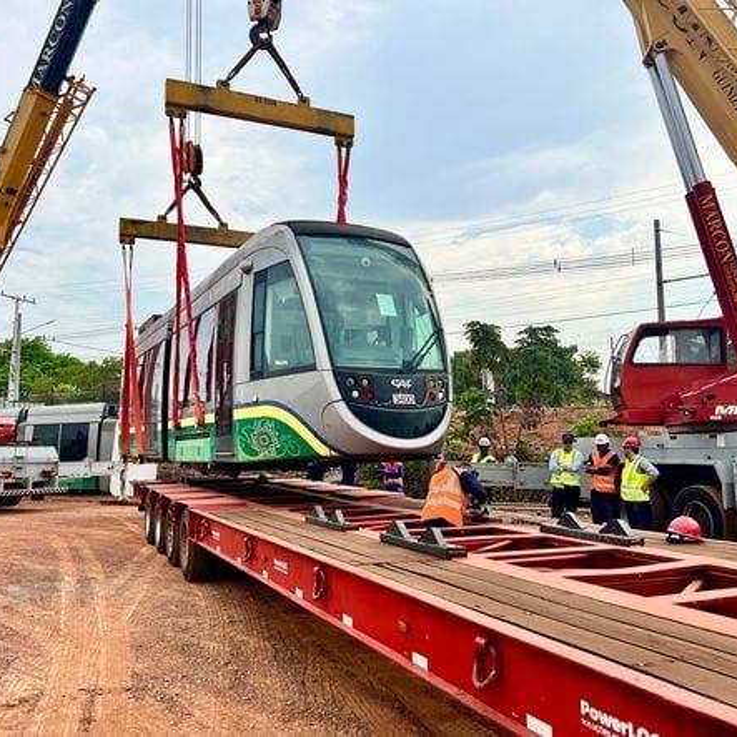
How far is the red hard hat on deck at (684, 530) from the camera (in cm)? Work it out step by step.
Edges: (666, 531), (702, 531)
Actual size ~ 22.3 cm
Apparent size = 702 - 666 = 36 px
Focal length ~ 790 px
Distance = focal length * actual size / apparent size = 790 * 22.3 / 36 = 489.4 cm
